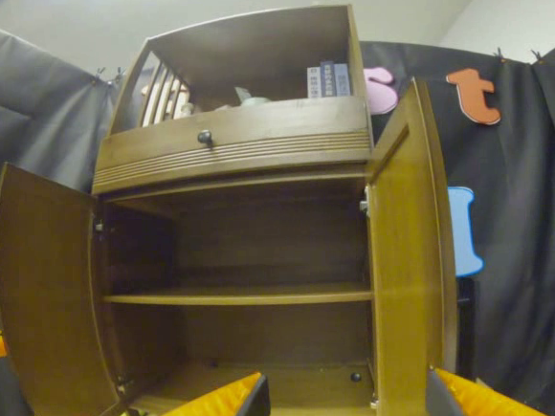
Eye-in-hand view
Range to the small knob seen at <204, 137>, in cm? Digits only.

53.3

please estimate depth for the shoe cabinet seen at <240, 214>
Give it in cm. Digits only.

87.3

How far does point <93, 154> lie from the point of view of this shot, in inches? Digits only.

39.4

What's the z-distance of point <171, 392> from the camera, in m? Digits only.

0.584

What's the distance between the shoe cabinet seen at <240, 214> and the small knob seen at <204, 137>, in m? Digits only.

0.379

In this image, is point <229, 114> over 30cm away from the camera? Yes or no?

Yes.

